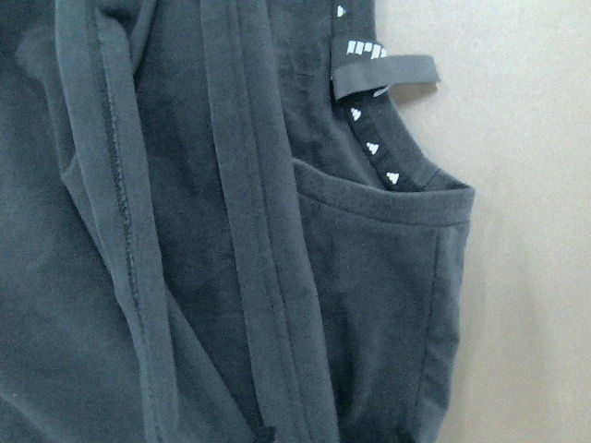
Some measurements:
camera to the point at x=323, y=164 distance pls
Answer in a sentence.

In this image, the depth of the point at x=323, y=164 is roughly 20 cm.

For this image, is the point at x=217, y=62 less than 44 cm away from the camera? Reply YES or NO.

YES

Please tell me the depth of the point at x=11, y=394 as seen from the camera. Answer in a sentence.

Seen from the camera, the point at x=11, y=394 lies at a depth of 18 cm.

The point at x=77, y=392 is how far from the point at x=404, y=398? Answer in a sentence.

The Euclidean distance from the point at x=404, y=398 to the point at x=77, y=392 measures 14 cm.

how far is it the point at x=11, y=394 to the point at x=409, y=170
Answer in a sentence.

The point at x=11, y=394 and the point at x=409, y=170 sit about 20 cm from each other.

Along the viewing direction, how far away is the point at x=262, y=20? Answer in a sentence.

Measured from the camera, the point at x=262, y=20 is 20 cm away.

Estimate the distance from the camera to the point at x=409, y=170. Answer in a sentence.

From the viewpoint of this photo, the point at x=409, y=170 is 20 cm away.

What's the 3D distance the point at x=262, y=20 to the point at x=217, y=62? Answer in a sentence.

The real-world distance between the point at x=262, y=20 and the point at x=217, y=62 is approximately 3 cm.

